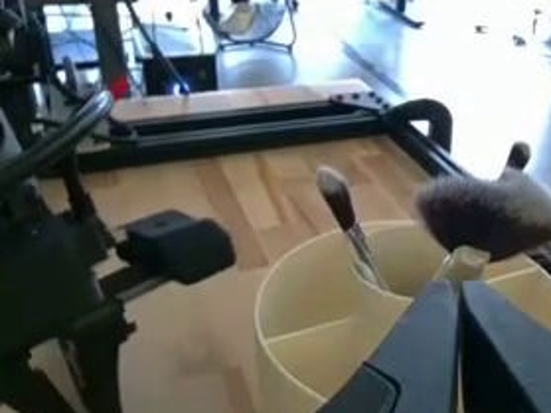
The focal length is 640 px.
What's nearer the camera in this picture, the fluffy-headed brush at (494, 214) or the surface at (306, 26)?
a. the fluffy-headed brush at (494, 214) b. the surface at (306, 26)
a.
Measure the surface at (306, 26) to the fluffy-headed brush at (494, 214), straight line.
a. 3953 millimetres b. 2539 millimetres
a.
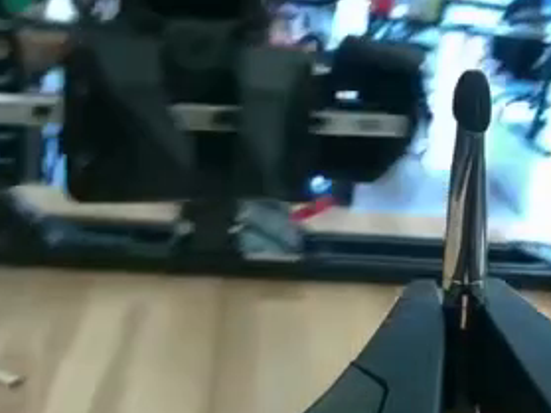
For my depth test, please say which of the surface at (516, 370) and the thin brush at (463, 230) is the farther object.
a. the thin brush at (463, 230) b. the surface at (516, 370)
a.
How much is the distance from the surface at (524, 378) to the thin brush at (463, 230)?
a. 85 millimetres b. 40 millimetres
b.
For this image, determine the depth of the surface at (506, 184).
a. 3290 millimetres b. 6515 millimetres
a.
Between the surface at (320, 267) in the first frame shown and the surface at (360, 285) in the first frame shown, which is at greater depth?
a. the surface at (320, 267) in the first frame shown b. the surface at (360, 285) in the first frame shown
a.
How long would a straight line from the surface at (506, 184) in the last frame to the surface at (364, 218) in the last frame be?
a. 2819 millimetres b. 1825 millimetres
a.
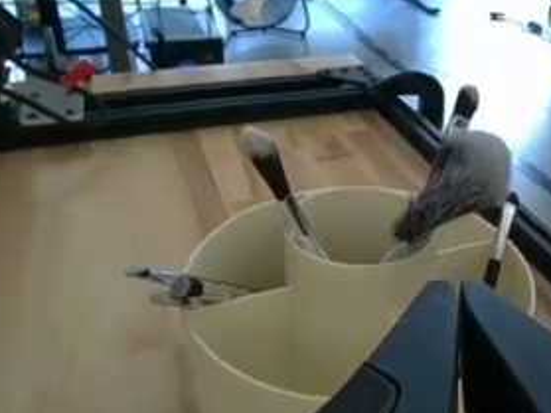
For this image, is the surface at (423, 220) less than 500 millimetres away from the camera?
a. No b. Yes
b.
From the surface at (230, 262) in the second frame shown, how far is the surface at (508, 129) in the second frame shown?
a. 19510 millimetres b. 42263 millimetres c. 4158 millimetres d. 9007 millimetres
c.
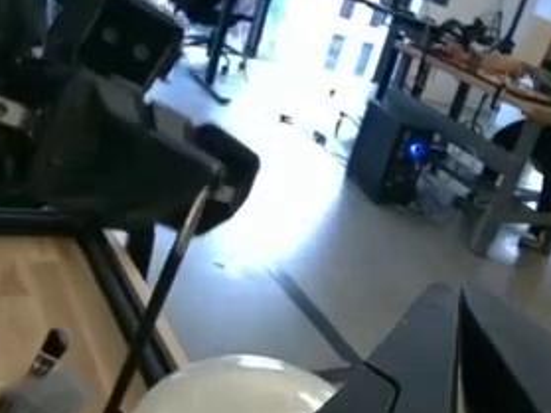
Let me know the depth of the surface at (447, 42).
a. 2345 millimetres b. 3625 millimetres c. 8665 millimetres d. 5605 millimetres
b.
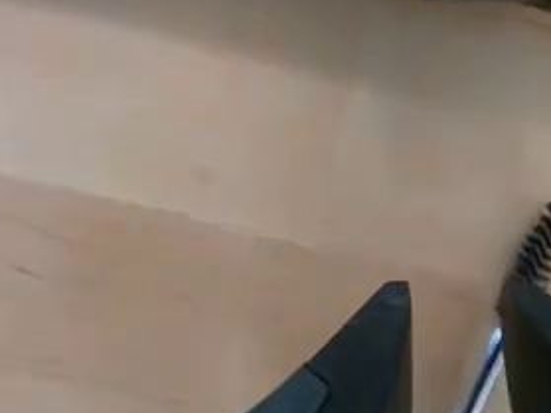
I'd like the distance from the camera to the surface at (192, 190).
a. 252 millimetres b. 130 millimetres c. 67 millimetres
b.
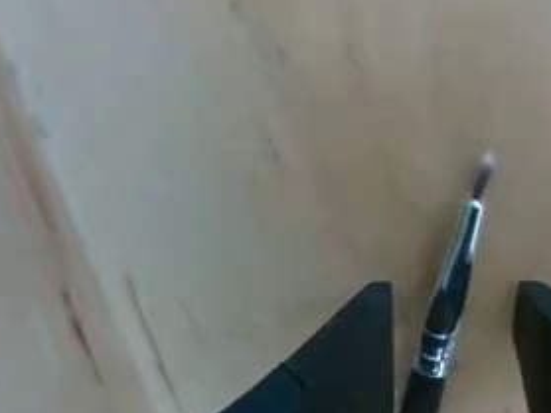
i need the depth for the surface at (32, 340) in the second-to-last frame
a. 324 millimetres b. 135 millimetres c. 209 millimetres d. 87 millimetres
b.
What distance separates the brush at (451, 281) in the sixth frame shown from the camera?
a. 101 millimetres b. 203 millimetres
a.
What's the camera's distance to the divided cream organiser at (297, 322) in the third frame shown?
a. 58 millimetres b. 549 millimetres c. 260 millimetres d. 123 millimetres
c.
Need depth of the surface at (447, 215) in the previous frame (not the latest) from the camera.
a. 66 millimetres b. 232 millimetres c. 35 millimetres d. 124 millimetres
d.
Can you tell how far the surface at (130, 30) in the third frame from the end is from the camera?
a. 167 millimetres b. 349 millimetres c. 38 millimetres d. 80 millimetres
b.
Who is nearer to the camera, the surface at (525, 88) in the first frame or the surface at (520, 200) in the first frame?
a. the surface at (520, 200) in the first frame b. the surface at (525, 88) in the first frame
a.
